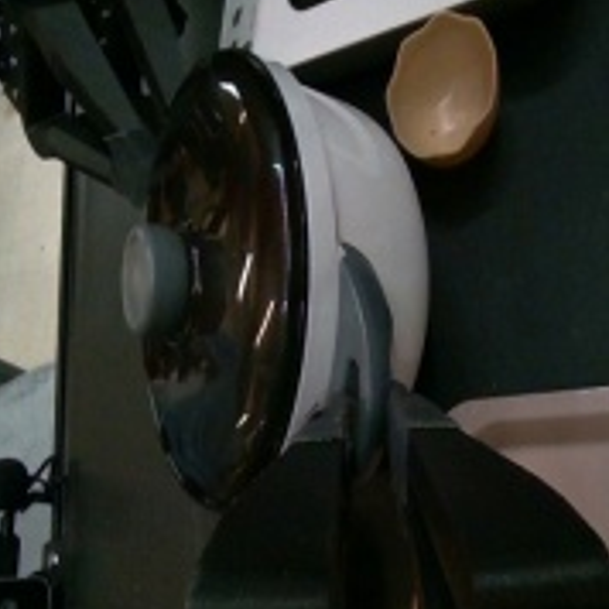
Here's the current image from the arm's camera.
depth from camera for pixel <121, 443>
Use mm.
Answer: I'd say 316 millimetres.
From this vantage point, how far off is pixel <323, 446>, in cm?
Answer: Pixel <323, 446> sits about 11.0 centimetres away.
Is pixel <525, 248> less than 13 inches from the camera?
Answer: yes
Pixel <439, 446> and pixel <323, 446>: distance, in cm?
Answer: I get 2.4 centimetres.
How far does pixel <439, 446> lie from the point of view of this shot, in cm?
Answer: It's about 10.5 centimetres away.
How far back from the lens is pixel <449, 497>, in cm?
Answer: 8.7 centimetres or so.
